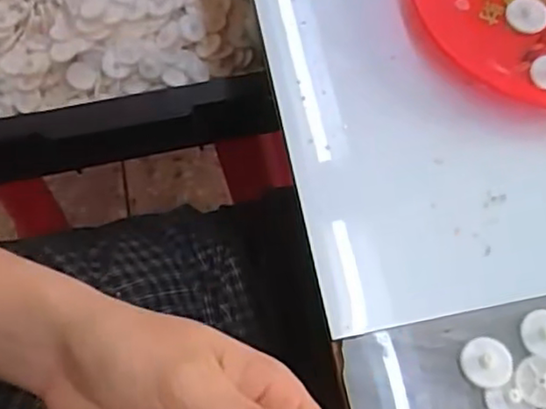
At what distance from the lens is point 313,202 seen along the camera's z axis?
0.309 metres

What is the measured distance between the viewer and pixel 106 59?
49.4 centimetres

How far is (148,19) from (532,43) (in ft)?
0.939

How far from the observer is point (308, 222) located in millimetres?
306

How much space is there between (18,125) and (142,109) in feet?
0.266

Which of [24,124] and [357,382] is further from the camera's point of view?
[24,124]

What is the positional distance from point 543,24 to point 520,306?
0.154 metres

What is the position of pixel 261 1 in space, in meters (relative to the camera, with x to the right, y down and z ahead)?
(-0.006, -0.108, 0.344)

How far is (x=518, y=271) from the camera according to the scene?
29.3cm

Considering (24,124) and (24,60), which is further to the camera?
(24,60)

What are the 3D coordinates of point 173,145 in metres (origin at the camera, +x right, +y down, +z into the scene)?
(-0.079, -0.047, 0.521)

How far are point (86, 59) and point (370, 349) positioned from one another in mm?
337

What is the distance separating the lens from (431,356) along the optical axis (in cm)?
27.8

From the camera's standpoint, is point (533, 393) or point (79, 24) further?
point (79, 24)

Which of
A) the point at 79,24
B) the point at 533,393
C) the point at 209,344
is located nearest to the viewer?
the point at 209,344

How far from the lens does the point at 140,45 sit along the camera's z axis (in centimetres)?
49.7

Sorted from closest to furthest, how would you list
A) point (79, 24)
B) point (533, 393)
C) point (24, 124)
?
point (533, 393) < point (24, 124) < point (79, 24)

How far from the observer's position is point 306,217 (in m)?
0.307

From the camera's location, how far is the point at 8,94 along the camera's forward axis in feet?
1.733

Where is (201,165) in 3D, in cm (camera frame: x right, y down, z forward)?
(-13.1, -7.0, 118.2)

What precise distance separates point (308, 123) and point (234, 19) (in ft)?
0.743

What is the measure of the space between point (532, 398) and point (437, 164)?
115mm

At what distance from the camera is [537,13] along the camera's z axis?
33.9 centimetres
